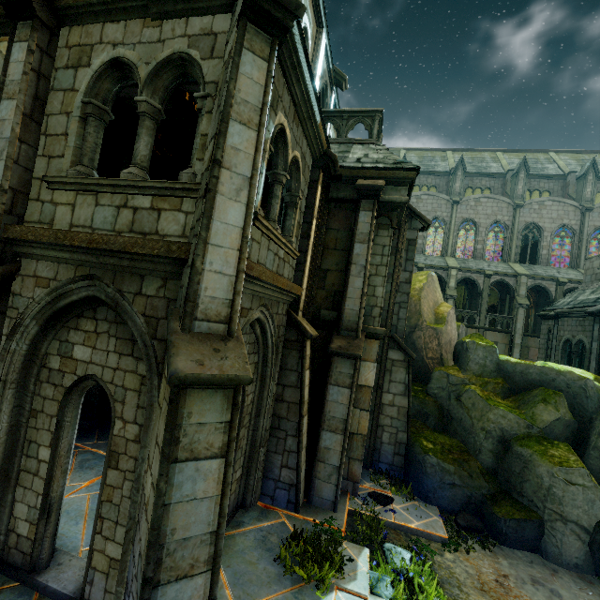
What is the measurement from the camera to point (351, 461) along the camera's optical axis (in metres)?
7.80

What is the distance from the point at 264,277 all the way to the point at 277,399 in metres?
3.48

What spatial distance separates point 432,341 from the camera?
11914 millimetres

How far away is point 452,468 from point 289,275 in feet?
22.2

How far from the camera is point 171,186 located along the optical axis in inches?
147

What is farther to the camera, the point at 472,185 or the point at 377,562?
the point at 472,185

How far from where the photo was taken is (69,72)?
14.6ft

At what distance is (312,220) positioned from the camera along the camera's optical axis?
716cm

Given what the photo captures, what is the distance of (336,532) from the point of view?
608 centimetres

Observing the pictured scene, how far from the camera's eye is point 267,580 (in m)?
4.85

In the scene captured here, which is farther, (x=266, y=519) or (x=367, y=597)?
(x=266, y=519)

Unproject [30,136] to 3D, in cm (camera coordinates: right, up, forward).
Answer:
(-390, 237, 434)

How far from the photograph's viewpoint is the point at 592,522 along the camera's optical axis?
6434mm

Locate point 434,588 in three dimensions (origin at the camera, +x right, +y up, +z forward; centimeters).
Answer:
(232, -496, 516)

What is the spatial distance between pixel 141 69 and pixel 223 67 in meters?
1.37

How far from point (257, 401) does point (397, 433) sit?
5069 mm

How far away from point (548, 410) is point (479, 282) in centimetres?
2433

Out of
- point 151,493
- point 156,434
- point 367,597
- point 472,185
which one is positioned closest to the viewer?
point 151,493

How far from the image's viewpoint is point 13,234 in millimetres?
4109

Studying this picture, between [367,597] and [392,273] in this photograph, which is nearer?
[367,597]

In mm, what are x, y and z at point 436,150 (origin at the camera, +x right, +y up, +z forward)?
(18855, 20670, 41469)

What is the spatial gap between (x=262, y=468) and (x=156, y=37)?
7962 millimetres

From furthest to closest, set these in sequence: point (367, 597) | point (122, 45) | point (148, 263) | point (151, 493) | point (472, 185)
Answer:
1. point (472, 185)
2. point (367, 597)
3. point (122, 45)
4. point (148, 263)
5. point (151, 493)
